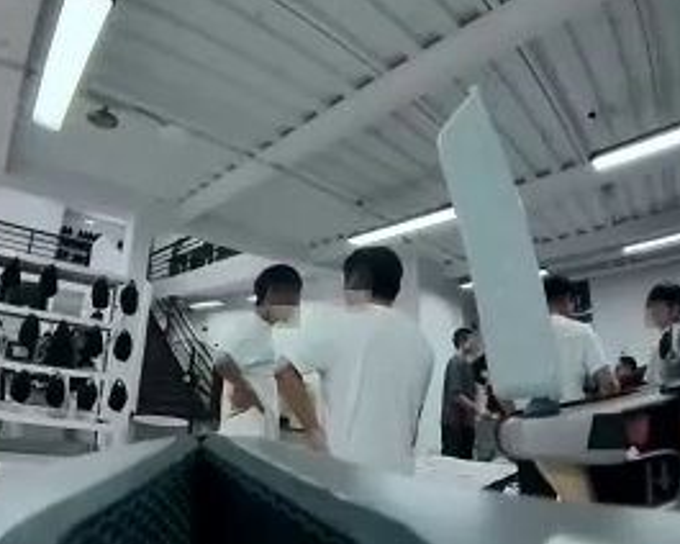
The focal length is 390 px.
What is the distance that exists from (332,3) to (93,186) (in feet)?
9.66

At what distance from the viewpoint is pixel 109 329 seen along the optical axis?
281.7cm

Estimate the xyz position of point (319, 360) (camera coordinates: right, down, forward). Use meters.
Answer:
(-0.059, 0.285, 1.258)

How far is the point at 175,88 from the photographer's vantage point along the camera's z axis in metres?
2.24

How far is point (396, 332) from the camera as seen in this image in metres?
1.36

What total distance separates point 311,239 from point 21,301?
142.69 inches

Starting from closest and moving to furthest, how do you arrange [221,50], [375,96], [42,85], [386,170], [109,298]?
[42,85] < [221,50] < [375,96] < [109,298] < [386,170]

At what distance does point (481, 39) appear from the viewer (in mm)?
1949

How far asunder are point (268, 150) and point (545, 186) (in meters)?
2.70

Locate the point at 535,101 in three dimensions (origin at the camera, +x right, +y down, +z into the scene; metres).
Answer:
(1.436, -1.160, 2.667)

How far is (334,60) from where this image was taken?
2193 mm

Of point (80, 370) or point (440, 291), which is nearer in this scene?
point (80, 370)

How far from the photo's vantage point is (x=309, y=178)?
353.4cm

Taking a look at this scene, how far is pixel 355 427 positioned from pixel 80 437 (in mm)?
3550

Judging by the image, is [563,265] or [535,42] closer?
[535,42]

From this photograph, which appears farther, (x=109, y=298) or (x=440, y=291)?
(x=440, y=291)

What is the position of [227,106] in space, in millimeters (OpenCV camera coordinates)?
(-740, -1171, 2495)

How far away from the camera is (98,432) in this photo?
3085 millimetres

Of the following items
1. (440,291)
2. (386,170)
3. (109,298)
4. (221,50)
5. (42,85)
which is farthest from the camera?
(440,291)

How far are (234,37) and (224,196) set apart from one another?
1.83m

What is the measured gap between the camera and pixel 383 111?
95.22 inches

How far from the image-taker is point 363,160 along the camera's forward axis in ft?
11.09

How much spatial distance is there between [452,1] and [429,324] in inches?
176.98
